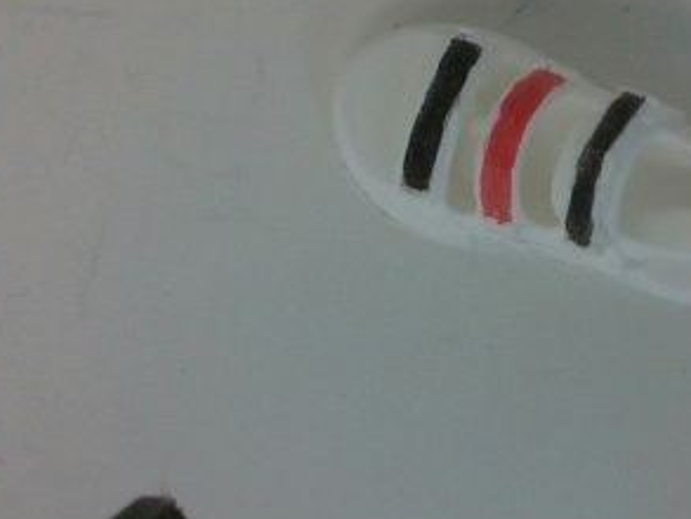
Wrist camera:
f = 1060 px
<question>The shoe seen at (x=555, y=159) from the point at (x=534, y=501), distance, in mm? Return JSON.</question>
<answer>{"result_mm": 106}</answer>
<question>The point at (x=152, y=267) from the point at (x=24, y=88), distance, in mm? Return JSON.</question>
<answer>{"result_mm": 60}</answer>
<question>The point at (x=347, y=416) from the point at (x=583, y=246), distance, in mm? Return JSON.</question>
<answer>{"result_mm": 88}</answer>
